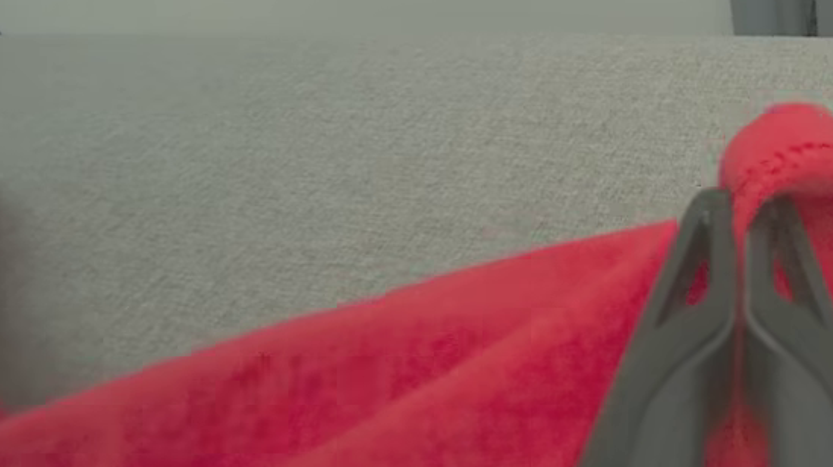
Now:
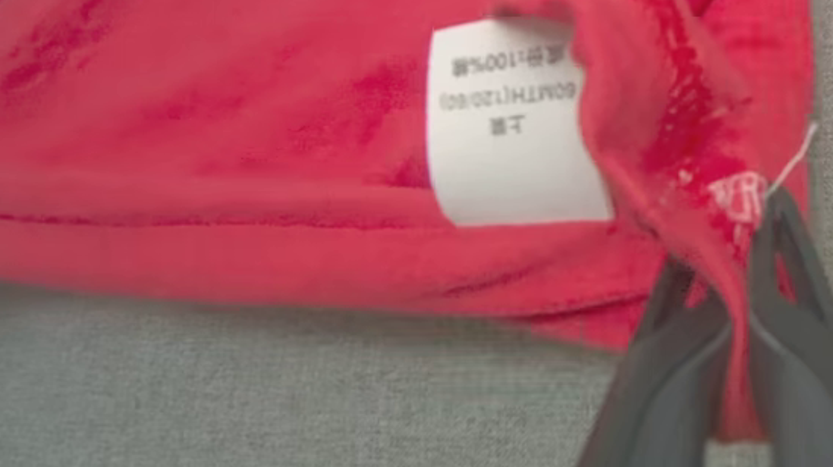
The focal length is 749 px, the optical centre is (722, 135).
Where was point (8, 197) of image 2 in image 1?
out of view
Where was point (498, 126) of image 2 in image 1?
out of view
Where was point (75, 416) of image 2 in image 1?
out of view
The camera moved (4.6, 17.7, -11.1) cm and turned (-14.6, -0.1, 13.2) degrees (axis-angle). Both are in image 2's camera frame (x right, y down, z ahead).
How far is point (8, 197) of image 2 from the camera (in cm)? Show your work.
In image 1: out of view, so can't triangulate
Depth ≈ 19.7 cm
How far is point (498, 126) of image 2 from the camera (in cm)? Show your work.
In image 1: out of view, so can't triangulate
Depth ≈ 10.6 cm
